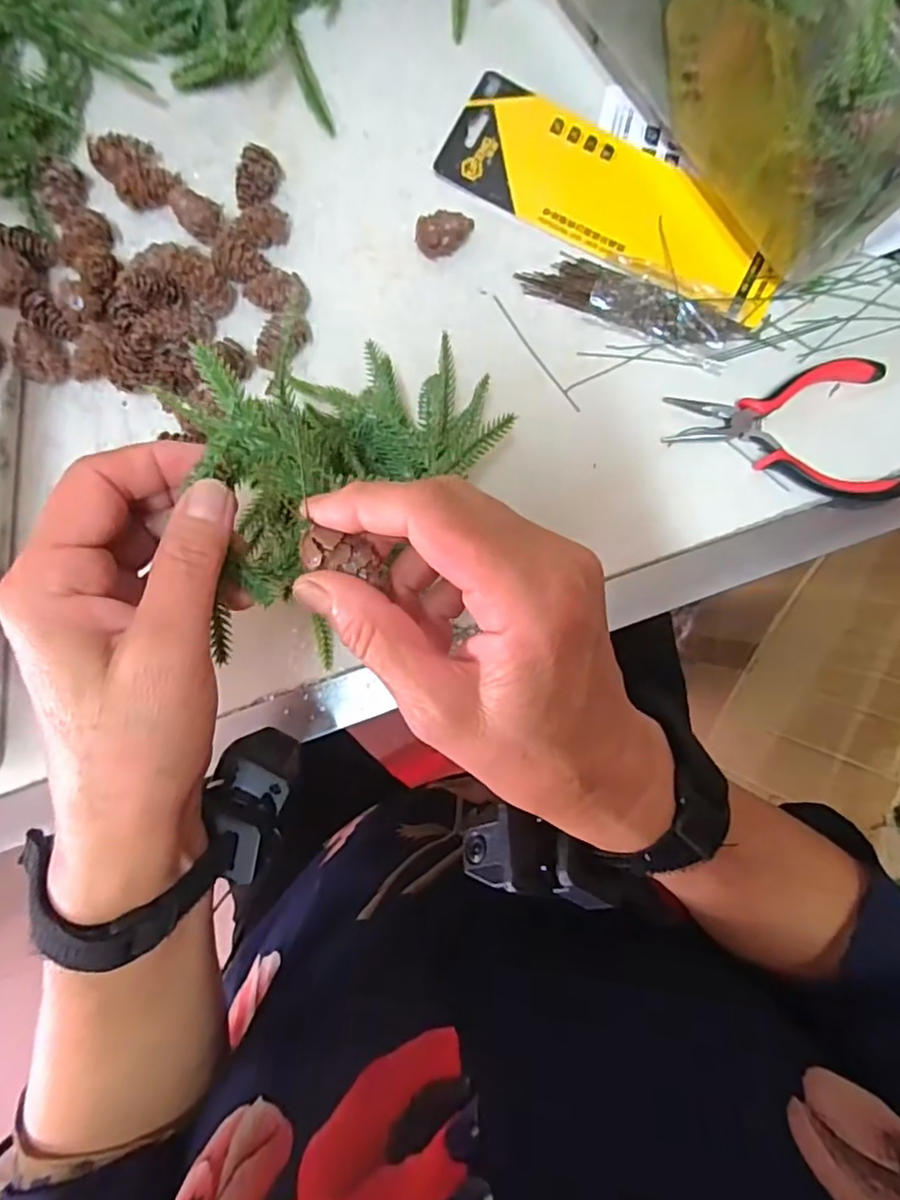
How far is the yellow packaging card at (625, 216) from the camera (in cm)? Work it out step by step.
Edge pixels: (456, 120), (776, 284)
True span ≈ 22.1 cm
Span in pixels = sqrt((776 - 456)^2 + (284 - 120)^2) = 360 px
Focal length ≈ 600 px
Depth = focal length * true span / span in pixels = 600 * 22.1 / 360 = 36.8 cm
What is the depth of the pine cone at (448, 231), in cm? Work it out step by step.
Edge pixels: (414, 232), (472, 231)
True span ≈ 3.5 cm
Span in pixels = sqrt((472 - 414)^2 + (232 - 231)^2) = 58 px
Depth = focal length * true span / span in pixels = 600 * 3.5 / 58 = 36.2 cm
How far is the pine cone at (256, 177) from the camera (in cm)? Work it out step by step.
Edge pixels: (252, 143), (252, 207)
True span ≈ 3.8 cm
Span in pixels = 207 - 143 = 64 px
Depth = focal length * true span / span in pixels = 600 * 3.8 / 64 = 35.6 cm
